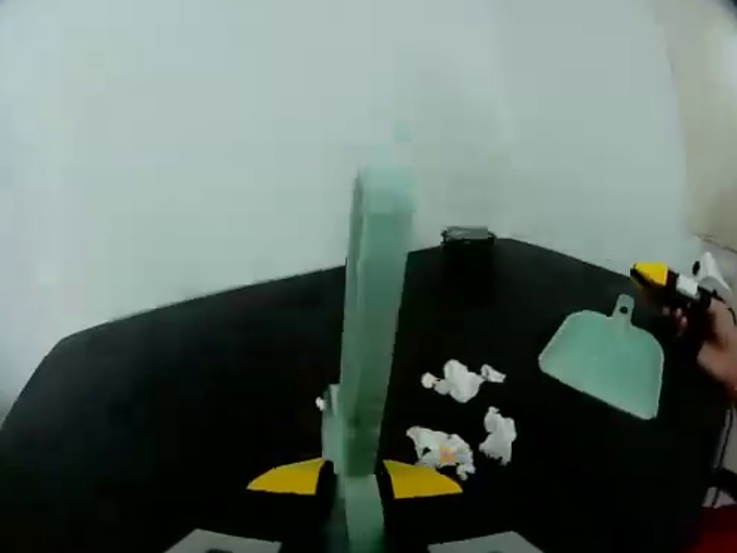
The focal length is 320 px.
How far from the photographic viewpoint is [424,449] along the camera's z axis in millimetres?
197

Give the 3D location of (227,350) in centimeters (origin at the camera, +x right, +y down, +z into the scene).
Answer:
(-16.9, 8.6, 34.1)

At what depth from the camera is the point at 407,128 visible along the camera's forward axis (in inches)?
25.58

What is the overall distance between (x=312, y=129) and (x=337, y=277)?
29.7 cm

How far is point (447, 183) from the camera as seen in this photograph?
29.23 inches

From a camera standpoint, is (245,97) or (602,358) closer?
(602,358)

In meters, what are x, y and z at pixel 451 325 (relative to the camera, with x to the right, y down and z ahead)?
(0.103, 0.059, 0.374)

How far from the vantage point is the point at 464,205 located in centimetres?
79.1

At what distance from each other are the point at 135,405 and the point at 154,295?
32.9 cm

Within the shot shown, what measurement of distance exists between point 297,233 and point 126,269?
0.350 metres

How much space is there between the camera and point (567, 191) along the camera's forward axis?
0.680 m

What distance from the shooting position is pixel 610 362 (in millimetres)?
254

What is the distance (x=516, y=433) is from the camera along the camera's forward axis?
0.659 ft

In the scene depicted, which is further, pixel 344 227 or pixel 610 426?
pixel 344 227

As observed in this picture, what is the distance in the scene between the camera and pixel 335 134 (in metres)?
0.584

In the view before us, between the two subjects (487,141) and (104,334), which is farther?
(487,141)

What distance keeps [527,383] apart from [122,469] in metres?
0.373

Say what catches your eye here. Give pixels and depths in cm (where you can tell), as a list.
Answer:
- small dark cup (467,234): 45.5 cm
- green dustpan (605,359): 25.8 cm
- black tabletop (169,411): 23.5 cm
- pale green broom (372,323)
